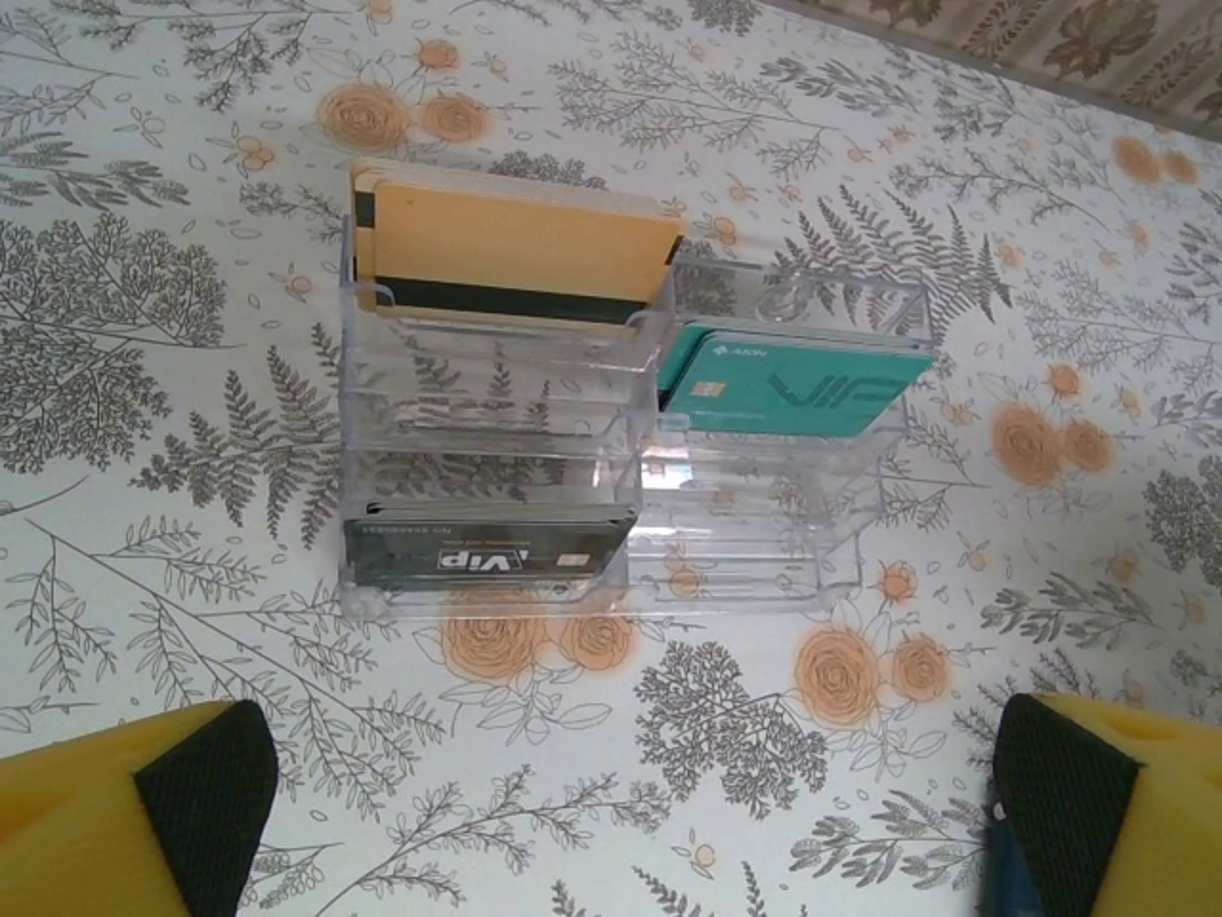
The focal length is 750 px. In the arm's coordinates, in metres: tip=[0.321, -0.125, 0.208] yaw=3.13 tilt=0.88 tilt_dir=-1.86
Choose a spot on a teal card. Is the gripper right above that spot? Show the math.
Teal card: at (745, 383)
Where the gripper would land: (464, 751)
Offset right in the picture: about 0.079 m
Offset up in the picture: about 0.116 m
Picture right, in the arm's axes = (cos(yaw), sin(yaw)) = (cos(3.13), sin(3.13)) = (-1.000, 0.012)
Picture up, in the arm's axes = (-sin(yaw), cos(yaw)) = (-0.012, -1.000)
Move = offset right * picture right + offset up * picture up = 0.079 * (-1.000, 0.012) + 0.116 * (-0.012, -1.000) = (-0.080, -0.115) m
New position = tip + move = (0.321, -0.125) + (-0.080, -0.115) = (0.241, -0.240) m
Distance to move = sqrt((-0.080)^2 + (-0.115)^2) = 0.140 m
Lined up (within 0.02 m)? 0.140 >= 0.02, so no
